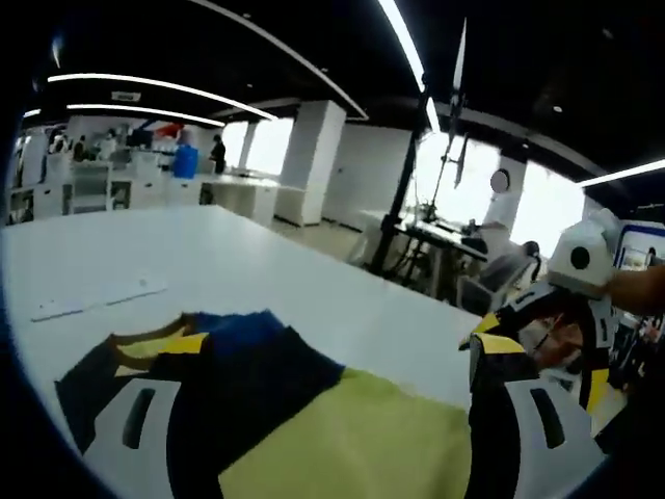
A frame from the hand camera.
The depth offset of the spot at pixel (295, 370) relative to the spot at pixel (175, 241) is -8.9 inches.
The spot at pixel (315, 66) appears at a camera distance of 98.6 inches.
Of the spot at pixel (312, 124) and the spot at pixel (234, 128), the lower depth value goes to the spot at pixel (312, 124).
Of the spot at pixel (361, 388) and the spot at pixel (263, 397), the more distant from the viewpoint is the spot at pixel (361, 388).
